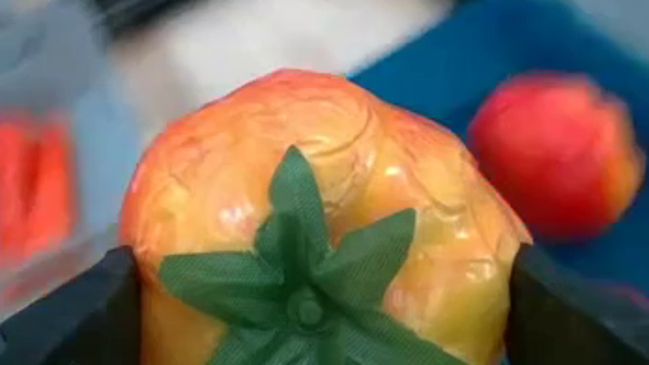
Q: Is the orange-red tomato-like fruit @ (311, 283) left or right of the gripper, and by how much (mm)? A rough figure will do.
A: 3 millimetres left
